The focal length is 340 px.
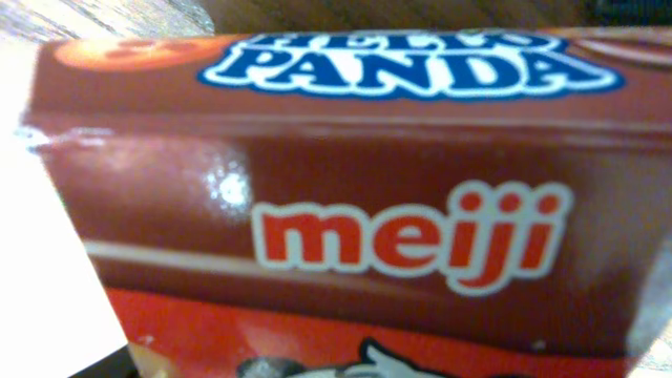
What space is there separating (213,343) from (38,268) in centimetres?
6.7

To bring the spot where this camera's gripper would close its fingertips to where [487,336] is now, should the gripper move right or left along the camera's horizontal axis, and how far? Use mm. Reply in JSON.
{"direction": "right", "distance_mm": 23}

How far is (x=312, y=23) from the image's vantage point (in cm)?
6.0

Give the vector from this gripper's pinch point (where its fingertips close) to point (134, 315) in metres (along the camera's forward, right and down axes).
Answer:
(-0.043, -0.031, -0.014)

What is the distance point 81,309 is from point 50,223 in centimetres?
3.1

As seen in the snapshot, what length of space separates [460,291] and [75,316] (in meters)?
0.11

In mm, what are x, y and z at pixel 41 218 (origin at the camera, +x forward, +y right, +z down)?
(80, -70, 7)

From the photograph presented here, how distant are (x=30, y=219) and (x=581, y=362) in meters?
0.11

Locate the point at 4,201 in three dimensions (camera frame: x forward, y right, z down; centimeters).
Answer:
(7.7, -7.6, 0.3)

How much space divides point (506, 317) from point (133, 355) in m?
0.06

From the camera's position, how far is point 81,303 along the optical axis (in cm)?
9.6

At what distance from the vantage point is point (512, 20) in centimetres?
6.1

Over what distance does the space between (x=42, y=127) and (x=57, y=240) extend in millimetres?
60

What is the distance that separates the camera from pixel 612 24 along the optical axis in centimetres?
6.1

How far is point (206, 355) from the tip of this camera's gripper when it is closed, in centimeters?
4.5

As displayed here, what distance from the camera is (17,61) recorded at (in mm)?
61

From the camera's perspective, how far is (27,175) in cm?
7.4

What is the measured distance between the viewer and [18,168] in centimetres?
7.3

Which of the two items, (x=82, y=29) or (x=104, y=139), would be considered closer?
(x=104, y=139)

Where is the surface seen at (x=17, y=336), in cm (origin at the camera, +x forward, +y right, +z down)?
(10.1, -9.6, 4.4)

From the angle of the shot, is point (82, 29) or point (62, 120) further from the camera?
point (82, 29)

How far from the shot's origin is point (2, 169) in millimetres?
73

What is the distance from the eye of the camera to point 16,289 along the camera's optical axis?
0.09 meters
